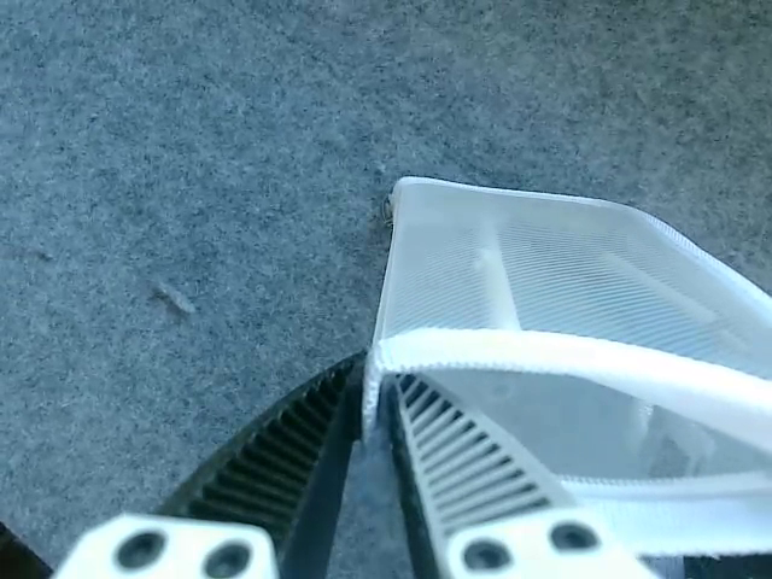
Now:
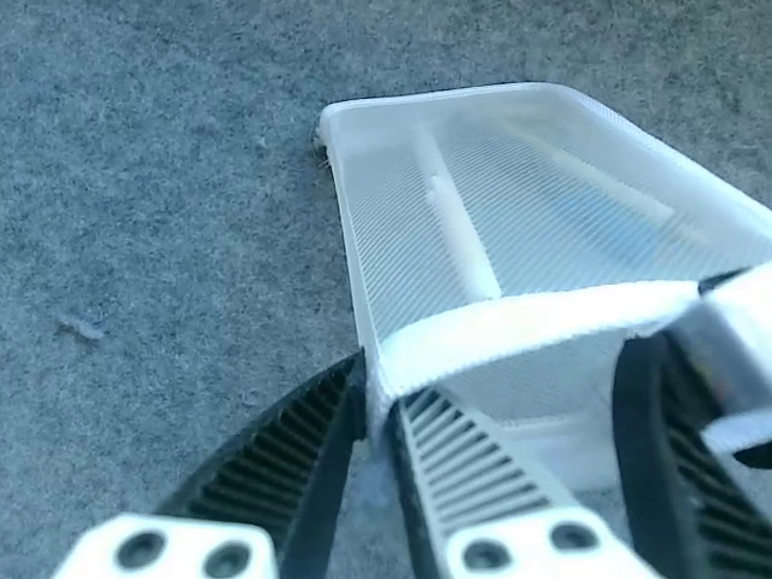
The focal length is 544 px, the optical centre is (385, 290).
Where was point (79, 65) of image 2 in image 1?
[230, 61]
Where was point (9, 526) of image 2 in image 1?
[60, 470]
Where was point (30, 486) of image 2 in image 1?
[90, 436]
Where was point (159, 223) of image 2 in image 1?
[270, 220]
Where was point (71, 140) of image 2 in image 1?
[208, 126]
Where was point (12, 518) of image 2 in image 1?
[66, 462]
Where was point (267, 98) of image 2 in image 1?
[395, 129]
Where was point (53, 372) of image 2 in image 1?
[139, 333]
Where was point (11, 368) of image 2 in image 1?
[100, 321]
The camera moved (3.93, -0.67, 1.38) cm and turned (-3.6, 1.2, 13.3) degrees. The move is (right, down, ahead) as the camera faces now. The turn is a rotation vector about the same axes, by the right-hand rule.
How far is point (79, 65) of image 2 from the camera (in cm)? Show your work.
Same point in image 1: (230, 61)
Lens distortion: small
With the camera's turn undone = (230, 61) rotated by (3.6, -1.2, -13.3) degrees = (159, 63)
Disparity in x = 159 - 79 = 80 px
Pixels from centre = 159 - 385 = -226 px
Depth = (focal length × move right - pixels from centre × move ahead) / disparity = (544 × 3.93 - (-226) × 1.38) / 80 = (2137.92 - (-311.88)) / 80 = 2449.8 / 80 = 30.6 cm
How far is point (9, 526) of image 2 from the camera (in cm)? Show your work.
Same point in image 1: (60, 470)
Lens distortion: small
With the camera's turn undone = (60, 470) rotated by (3.6, -1.2, -13.3) degrees = (98, 505)
Disparity in x = 98 - 9 = 89 px
Pixels from centre = 98 - 385 = -287 px
Depth = (focal length × move right - pixels from centre × move ahead) / disparity = (544 × 3.93 - (-287) × 1.38) / 89 = (2137.92 - (-396.06)) / 89 = 2533.98 / 89 = 28.5 cm
